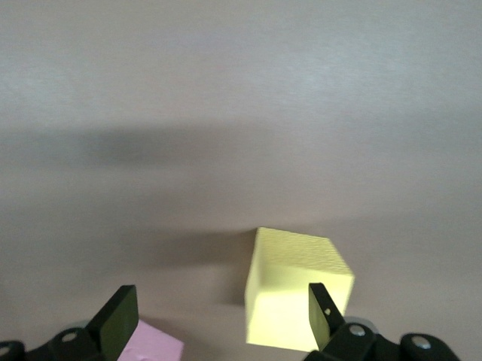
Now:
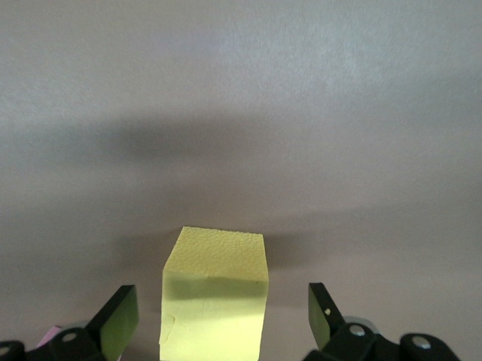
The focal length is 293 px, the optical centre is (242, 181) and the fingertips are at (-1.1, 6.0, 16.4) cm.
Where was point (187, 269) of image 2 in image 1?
[281, 263]
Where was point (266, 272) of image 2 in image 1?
[348, 269]
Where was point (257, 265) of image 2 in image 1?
[338, 263]
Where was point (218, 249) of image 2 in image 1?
[298, 248]
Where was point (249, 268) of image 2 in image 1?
[332, 264]
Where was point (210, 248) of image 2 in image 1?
[292, 247]
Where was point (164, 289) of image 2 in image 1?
[255, 281]
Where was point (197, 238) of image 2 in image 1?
[277, 238]
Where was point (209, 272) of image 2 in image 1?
[301, 266]
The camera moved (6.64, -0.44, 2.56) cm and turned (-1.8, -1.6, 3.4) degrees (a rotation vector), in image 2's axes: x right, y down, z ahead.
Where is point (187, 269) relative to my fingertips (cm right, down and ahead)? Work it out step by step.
Match in image 1: (281, 263)
Lens distortion: small
With the camera's turn undone = (281, 263) rotated by (1.8, 1.6, -3.4) degrees = (294, 251)
Shift in x = 294 - 187 = 107 px
Pixels from centre = 294 - 242 = 52 px
Depth = (focal length * move right - pixels from centre * move ahead) / shift = (293 * 6.64 - 52 * 2.56) / 107 = (1945.52 - 133.12) / 107 = 1812.4 / 107 = 16.9 cm
Right of the camera = (x - centre x) * depth / focal length = (187 - 242) * 16.9 / 293 = -3.2 cm
Down from the camera = (y - centre y) * depth / focal length = (269 - 181) * 16.9 / 293 = 5.1 cm
Offset = (right, down, depth) - fingertips = (-3.2, 5.1, 16.9) - (-1.1, 6.0, 16.4) = (-2.1, -0.9, 0.5) cm
Is that point where the fingertips would close? maybe
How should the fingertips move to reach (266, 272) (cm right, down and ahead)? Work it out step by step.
Match in image 1: (348, 269)
Lens distortion: small
With the camera's turn undone = (348, 269) rotated by (1.8, 1.6, -3.4) degrees = (361, 253)
Shift in x = 361 - 266 = 95 px
Pixels from centre = 361 - 242 = 119 px
Depth = (focal length * move right - pixels from centre * move ahead) / shift = (293 * 6.64 - 119 * 2.56) / 95 = (1945.52 - 304.64) / 95 = 1640.88 / 95 = 17.3 cm
Right of the camera = (x - centre x) * depth / focal length = (266 - 242) * 17.3 / 293 = 1.4 cm
Down from the camera = (y - centre y) * depth / focal length = (272 - 181) * 17.3 / 293 = 5.4 cm
Offset = (right, down, depth) - fingertips = (1.4, 5.4, 17.3) - (-1.1, 6.0, 16.4) = (2.5, -0.6, 0.9) cm
Is that point where the fingertips would close? maybe
